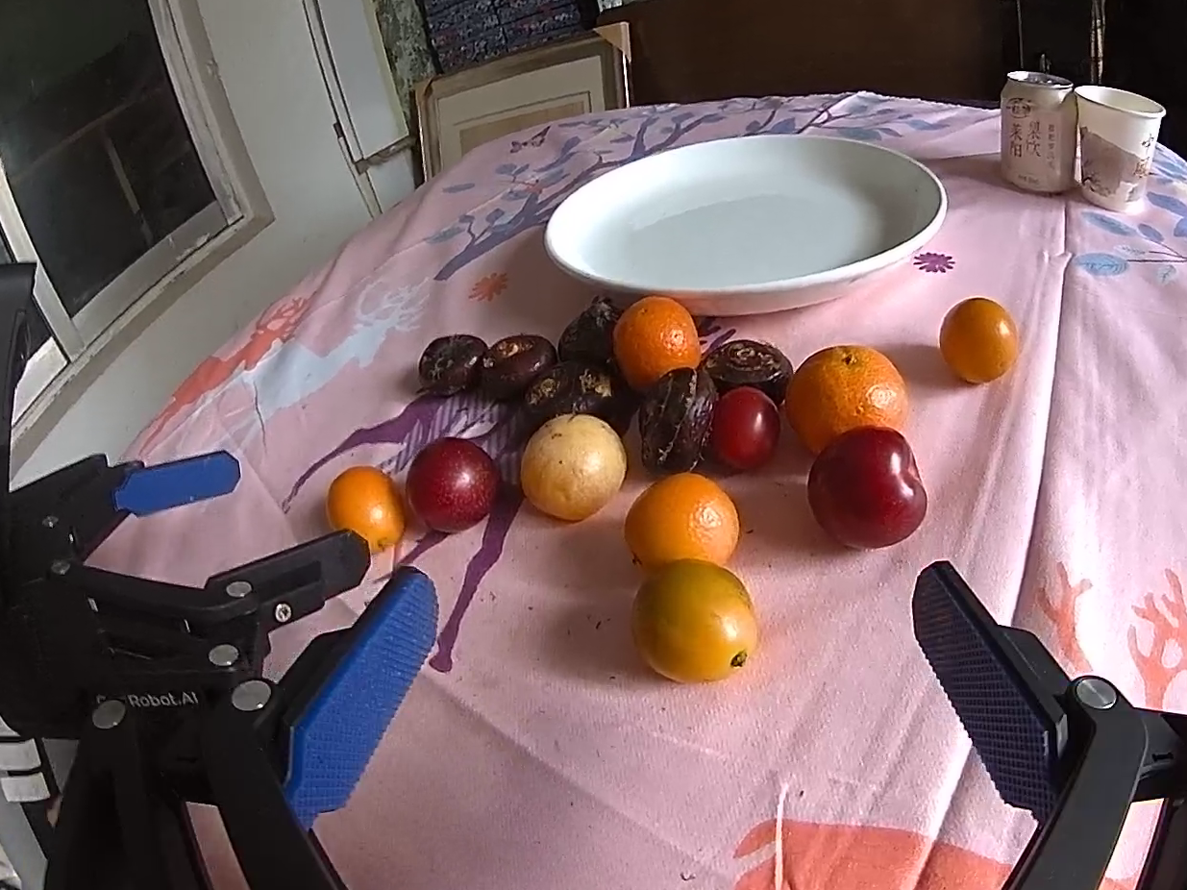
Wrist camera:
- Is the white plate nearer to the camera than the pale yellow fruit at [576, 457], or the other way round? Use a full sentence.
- Looking at the pale yellow fruit at [576, 457] and the white plate, the camera sits closer to the pale yellow fruit.
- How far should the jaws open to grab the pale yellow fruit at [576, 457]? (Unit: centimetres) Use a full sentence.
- The span of the pale yellow fruit at [576, 457] from edge to edge is 3.8cm.
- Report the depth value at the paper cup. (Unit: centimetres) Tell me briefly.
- The paper cup appears at a camera distance of 29.0cm.
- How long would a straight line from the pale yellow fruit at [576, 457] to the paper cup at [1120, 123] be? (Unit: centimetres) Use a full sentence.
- The segment joining the pale yellow fruit at [576, 457] and the paper cup at [1120, 123] has a length of 41.0cm.
